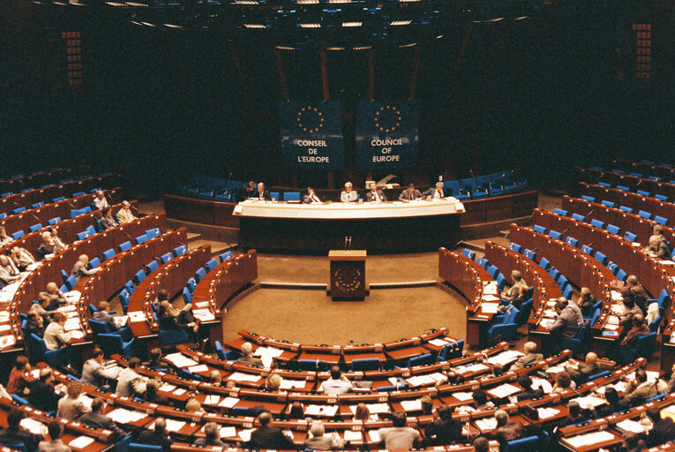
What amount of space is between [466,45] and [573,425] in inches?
517

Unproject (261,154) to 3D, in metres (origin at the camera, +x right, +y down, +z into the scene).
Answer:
(-2.50, -2.34, 19.95)

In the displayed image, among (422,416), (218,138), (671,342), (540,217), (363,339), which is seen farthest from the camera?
(218,138)

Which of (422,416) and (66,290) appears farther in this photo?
(66,290)

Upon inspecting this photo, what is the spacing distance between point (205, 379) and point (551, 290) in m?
6.59

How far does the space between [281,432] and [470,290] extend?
7.24 m

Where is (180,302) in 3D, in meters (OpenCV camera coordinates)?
(-3.40, 1.65, 13.07)

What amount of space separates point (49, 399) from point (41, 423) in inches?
31.4

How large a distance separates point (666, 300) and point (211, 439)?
8269 millimetres

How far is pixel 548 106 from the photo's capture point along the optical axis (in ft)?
73.1

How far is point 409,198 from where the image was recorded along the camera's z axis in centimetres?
1681

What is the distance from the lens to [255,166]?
20094 mm

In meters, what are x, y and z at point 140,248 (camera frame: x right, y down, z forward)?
(-4.51, 0.52, 13.87)

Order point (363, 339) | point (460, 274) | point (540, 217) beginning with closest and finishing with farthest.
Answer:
point (363, 339)
point (460, 274)
point (540, 217)

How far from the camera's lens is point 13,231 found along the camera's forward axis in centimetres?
1509

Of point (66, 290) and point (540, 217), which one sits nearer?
point (66, 290)

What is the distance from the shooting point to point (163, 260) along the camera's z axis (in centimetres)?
1394

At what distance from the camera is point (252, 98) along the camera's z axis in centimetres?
1938

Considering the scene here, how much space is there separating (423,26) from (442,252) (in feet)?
19.5

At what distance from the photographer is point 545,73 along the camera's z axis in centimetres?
2191

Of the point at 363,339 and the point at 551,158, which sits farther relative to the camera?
the point at 551,158

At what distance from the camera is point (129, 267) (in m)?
13.5

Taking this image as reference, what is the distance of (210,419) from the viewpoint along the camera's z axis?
7.00 metres
